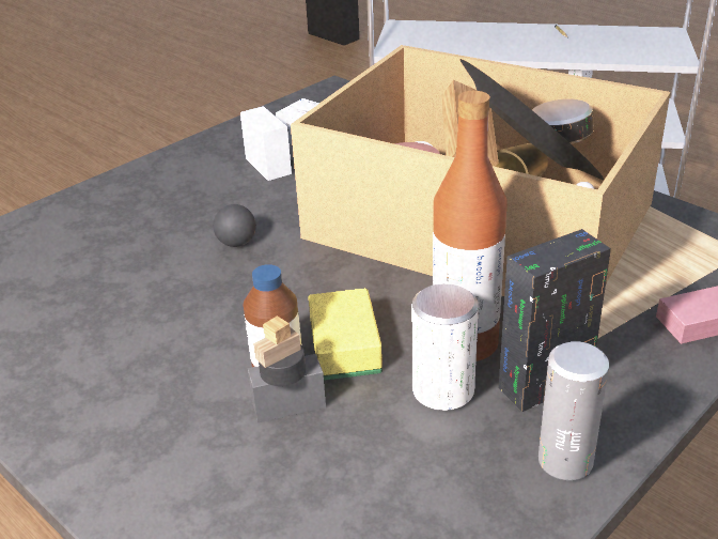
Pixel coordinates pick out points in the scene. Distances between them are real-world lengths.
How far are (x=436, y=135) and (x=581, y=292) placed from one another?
22.00 inches

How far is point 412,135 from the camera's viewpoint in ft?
4.555

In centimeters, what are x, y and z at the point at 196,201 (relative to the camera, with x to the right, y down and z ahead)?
(-23.7, -9.9, 130.4)

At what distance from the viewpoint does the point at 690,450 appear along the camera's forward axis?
5.823 ft

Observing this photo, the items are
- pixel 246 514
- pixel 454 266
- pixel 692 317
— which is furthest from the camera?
pixel 692 317

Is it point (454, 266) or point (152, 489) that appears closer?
point (152, 489)

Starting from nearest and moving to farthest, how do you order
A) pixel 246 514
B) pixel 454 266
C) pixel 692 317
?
pixel 246 514, pixel 454 266, pixel 692 317

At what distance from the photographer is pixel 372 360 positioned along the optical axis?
3.166 feet

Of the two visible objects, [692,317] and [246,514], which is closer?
[246,514]

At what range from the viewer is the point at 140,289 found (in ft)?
3.701

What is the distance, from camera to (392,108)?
4.379ft

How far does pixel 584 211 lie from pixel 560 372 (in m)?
0.257

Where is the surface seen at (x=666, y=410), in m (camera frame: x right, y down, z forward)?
(0.320, 0.146, 0.911)

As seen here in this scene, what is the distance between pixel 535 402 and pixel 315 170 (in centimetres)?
41.5

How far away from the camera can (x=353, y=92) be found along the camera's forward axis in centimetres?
121.6

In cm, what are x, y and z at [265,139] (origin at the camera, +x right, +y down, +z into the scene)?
(-13.7, -19.0, 130.7)

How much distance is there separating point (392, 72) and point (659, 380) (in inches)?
23.95

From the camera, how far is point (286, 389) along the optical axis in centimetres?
90.8

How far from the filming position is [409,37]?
248.5 cm

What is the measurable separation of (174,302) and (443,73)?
52.1 cm

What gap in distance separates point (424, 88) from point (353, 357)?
21.06 inches

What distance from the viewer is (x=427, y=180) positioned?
41.35 inches
